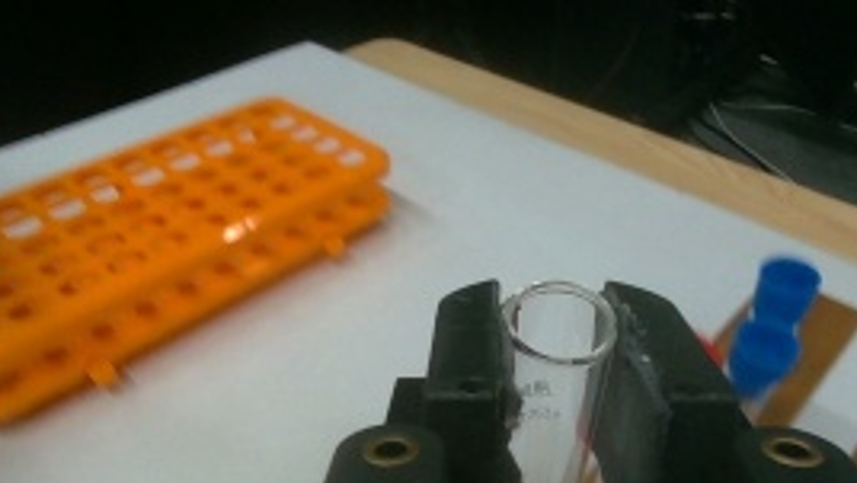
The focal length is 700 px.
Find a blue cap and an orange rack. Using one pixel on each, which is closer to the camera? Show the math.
Blue cap: pixel (769, 347), depth ≈ 17.9 cm
Orange rack: pixel (27, 289), depth ≈ 30.8 cm
Comparison: 17.9 < 30.8
Answer: blue cap
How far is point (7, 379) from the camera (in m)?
0.30
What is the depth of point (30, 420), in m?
0.31
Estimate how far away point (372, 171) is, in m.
0.39
